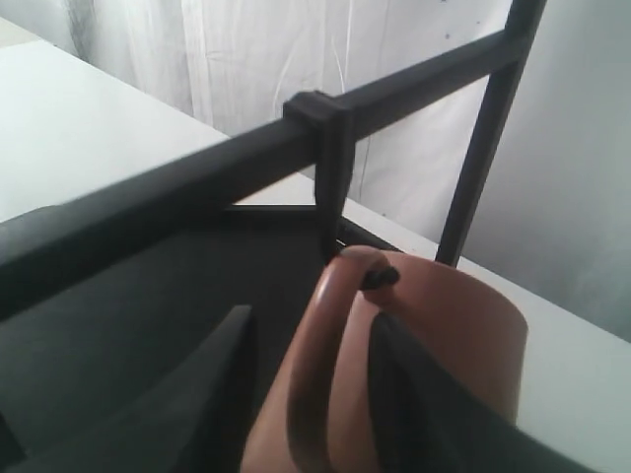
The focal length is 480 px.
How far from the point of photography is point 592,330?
1.591 ft

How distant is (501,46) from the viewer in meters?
0.155

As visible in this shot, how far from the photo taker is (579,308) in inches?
24.13

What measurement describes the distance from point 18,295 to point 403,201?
0.663m

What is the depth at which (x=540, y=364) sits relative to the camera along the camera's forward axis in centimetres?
45.0

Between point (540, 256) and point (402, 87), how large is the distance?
563mm

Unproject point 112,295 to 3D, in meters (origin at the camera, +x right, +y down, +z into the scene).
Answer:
(-0.116, 0.045, 0.283)

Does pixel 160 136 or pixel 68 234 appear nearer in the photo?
pixel 68 234

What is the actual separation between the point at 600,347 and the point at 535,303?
0.070 meters

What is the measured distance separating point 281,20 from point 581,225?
48.6cm

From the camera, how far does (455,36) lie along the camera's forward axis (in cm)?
56.8

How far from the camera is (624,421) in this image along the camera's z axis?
40.7 centimetres

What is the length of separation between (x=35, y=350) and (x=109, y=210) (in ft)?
0.722

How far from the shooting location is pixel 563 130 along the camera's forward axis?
1.697ft

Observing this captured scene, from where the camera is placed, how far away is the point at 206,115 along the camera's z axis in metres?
0.925

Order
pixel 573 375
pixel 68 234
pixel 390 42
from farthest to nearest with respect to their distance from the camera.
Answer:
1. pixel 390 42
2. pixel 573 375
3. pixel 68 234

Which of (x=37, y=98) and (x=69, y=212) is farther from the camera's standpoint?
(x=37, y=98)

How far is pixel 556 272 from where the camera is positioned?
607mm

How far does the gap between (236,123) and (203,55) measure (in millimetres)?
127

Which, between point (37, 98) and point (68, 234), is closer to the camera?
point (68, 234)

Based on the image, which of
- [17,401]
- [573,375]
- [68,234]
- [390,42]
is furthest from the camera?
[390,42]

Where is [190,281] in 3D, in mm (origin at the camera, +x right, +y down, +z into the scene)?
(-75, 39, 296)

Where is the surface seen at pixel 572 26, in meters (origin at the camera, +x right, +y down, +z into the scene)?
(0.245, -0.182, 0.466)
